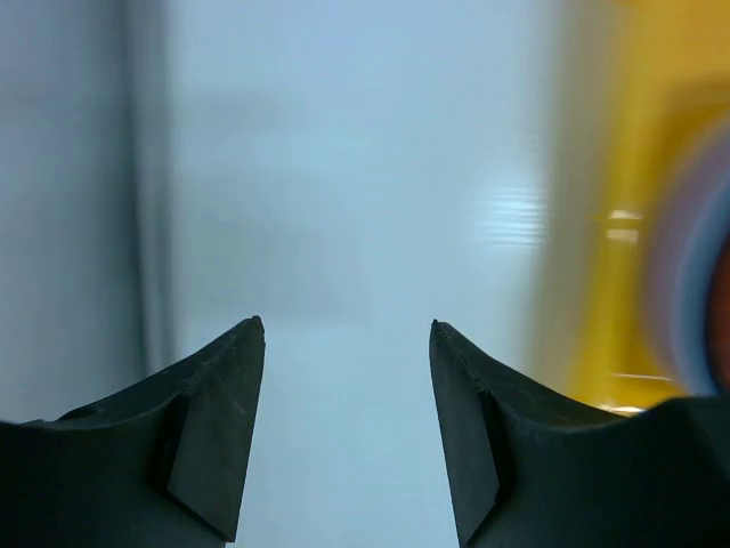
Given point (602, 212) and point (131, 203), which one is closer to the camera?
point (602, 212)

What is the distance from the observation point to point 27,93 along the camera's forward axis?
252mm

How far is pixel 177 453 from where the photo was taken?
79 mm

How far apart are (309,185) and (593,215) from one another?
187mm

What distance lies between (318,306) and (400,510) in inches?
6.76

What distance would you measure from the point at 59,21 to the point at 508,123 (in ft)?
0.919

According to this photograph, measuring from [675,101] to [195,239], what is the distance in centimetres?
32.3

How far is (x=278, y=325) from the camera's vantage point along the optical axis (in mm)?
319

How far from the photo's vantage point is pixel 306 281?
312mm

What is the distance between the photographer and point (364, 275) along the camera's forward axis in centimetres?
30.8

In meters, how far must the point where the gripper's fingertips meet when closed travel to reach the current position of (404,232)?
0.161

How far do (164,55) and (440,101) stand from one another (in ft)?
0.599

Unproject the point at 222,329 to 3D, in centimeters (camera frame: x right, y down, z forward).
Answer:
(-10.6, 4.0, 32.3)

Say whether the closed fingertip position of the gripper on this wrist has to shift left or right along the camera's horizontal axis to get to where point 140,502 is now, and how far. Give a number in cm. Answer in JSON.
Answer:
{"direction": "left", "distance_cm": 2.8}

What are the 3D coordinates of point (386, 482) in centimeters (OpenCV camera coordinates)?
(1.3, 15.7, 33.7)

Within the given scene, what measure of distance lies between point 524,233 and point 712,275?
10.4 centimetres

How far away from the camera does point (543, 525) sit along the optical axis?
0.064 meters

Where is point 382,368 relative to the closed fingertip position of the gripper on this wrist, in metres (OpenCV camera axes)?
(0.016, 0.048, 0.171)

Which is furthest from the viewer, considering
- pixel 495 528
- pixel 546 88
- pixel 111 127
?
pixel 111 127

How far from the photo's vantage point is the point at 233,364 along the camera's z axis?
113mm

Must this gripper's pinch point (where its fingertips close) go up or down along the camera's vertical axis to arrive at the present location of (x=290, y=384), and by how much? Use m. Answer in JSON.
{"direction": "down", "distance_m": 0.062}

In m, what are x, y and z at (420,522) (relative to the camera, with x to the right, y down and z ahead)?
(0.039, 0.190, 0.342)

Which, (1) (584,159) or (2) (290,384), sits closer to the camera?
(1) (584,159)

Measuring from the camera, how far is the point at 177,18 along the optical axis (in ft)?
0.934

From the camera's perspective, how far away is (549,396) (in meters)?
0.083

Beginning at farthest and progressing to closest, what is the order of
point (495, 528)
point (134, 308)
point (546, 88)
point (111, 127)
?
point (134, 308), point (111, 127), point (546, 88), point (495, 528)

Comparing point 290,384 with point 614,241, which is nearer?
point 614,241
